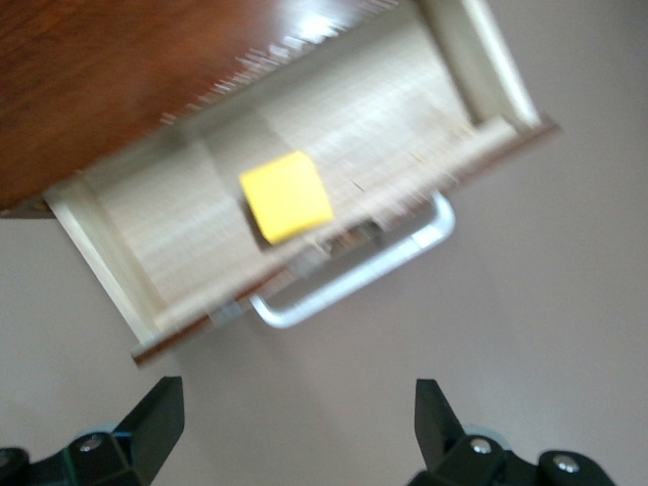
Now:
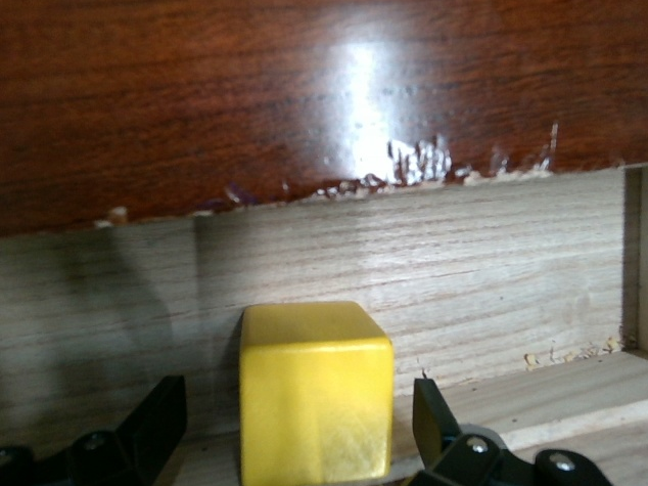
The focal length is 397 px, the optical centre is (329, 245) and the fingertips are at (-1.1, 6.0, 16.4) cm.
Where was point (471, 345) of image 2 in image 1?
[381, 163]
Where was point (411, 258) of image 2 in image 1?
[314, 126]
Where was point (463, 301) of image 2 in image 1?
[363, 139]
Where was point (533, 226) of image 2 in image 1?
[381, 80]
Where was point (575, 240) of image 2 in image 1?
[412, 77]
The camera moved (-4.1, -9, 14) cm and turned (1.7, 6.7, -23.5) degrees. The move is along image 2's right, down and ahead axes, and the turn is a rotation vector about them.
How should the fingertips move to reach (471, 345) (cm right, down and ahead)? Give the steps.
Match in image 1: (381, 163)
Lens distortion: small
Without the rotation = (381, 163) rotated by (-1.7, -6.7, 23.5) degrees = (361, 194)
Disparity in y = 194 - 345 = -151 px
Pixels from centre = 194 - 245 = -51 px
Depth = (focal length × move down - pixels from centre × move ahead) / disparity = (397 × (-9) - (-51) × 14) / (-151) = (-3573 - (-714)) / (-151) = -2859 / (-151) = 18.9 cm
Right of the camera = (x - centre x) × depth / focal length = (471 - 329) × 18.9 / 397 = 6.8 cm
Down from the camera = (y - centre y) × depth / focal length = (345 - 245) × 18.9 / 397 = 4.8 cm
From the fingertips = (right, down, depth) - fingertips = (6.8, 4.8, 18.9) - (-1.1, 6.0, 16.4) = (7.9, -1.2, 2.5) cm
If I closed now, would that point be between the fingertips? no
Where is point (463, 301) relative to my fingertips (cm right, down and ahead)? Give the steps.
Match in image 1: (363, 139)
Lens distortion: small
Without the rotation = (363, 139) rotated by (-1.7, -6.7, 23.5) degrees = (354, 165)
Disparity in y = 165 - 301 = -136 px
Pixels from centre = 165 - 245 = -80 px
Depth = (focal length × move down - pixels from centre × move ahead) / disparity = (397 × (-9) - (-80) × 14) / (-136) = (-3573 - (-1120)) / (-136) = -2453 / (-136) = 18.0 cm
Right of the camera = (x - centre x) × depth / focal length = (463 - 329) × 18.0 / 397 = 6.1 cm
Down from the camera = (y - centre y) × depth / focal length = (301 - 245) × 18.0 / 397 = 2.5 cm
From the fingertips = (right, down, depth) - fingertips = (6.1, 2.5, 18.0) - (-1.1, 6.0, 16.4) = (7.2, -3.5, 1.6) cm
If I closed now, would that point be between the fingertips? no
